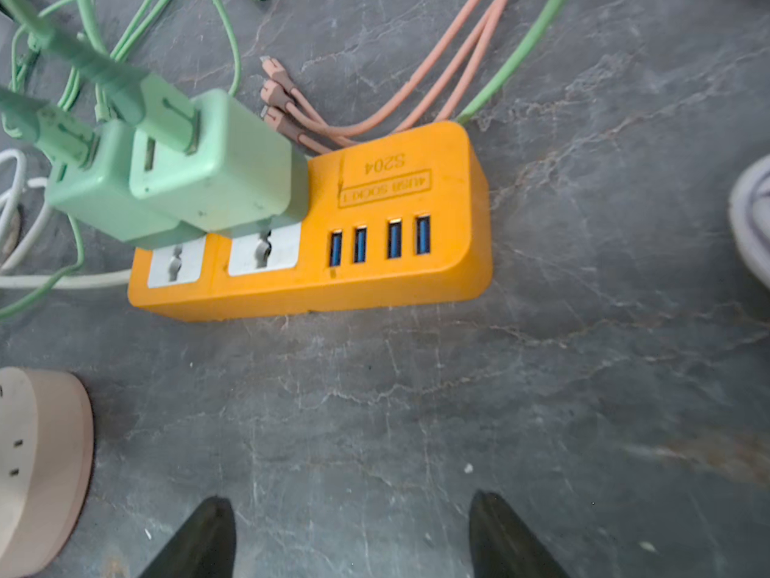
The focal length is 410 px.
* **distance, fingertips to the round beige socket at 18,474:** 8 inches
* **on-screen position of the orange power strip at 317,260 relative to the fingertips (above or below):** Above
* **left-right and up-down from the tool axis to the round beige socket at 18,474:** Left 6 inches; down 3 inches
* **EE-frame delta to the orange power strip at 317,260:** Left 0 inches; up 1 inch; forward 3 inches
